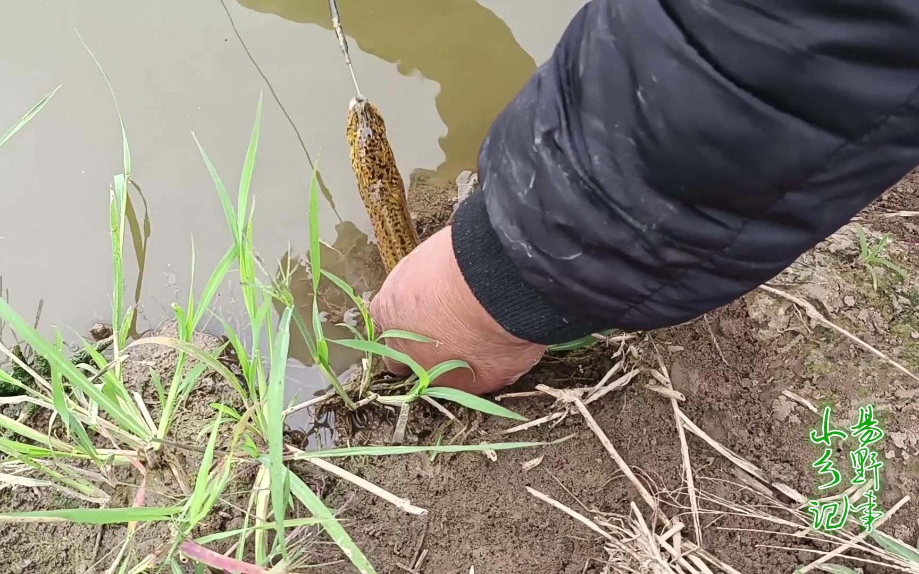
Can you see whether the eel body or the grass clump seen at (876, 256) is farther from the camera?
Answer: The eel body is the farther one.
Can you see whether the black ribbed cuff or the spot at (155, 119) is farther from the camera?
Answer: The spot at (155, 119) is the farther one.
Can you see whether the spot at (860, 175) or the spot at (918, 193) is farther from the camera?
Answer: The spot at (918, 193) is the farther one.
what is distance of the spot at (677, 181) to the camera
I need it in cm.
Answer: It's about 32.5 centimeters away.
